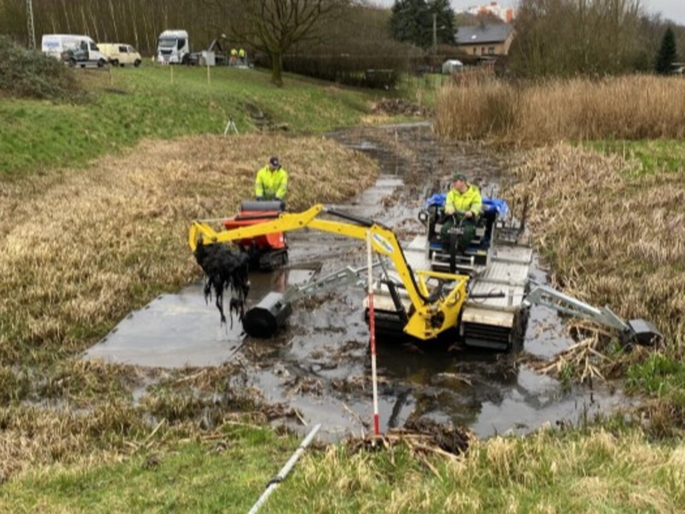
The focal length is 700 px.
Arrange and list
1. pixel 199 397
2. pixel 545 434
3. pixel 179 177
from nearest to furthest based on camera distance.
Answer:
pixel 545 434 → pixel 199 397 → pixel 179 177

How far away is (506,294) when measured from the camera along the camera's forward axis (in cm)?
912

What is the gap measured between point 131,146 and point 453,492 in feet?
71.1

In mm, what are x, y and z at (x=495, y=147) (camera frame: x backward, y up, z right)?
(-26677, 4178, 5845)

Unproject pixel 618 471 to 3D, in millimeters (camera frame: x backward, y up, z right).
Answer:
(-5338, -1646, 2119)

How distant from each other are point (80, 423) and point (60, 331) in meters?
2.83

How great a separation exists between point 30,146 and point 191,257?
32.6 feet

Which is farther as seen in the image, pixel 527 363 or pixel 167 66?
pixel 167 66

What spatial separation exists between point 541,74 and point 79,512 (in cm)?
3168

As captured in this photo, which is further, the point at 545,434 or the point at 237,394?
the point at 237,394

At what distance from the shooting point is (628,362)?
8466mm

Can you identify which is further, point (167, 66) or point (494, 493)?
point (167, 66)

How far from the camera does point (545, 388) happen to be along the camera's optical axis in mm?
8232

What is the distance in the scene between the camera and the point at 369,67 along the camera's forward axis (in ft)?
181

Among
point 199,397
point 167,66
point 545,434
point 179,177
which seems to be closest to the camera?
point 545,434

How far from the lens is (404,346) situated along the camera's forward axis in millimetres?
9390

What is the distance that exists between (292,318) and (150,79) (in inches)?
1121

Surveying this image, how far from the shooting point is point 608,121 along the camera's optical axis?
78.9ft

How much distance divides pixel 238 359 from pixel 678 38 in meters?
78.2

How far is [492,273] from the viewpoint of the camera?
10.4 metres

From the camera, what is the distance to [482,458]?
5672 millimetres

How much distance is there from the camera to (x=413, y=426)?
267 inches

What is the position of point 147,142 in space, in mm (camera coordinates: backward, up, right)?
(-25423, 4134, -7020)
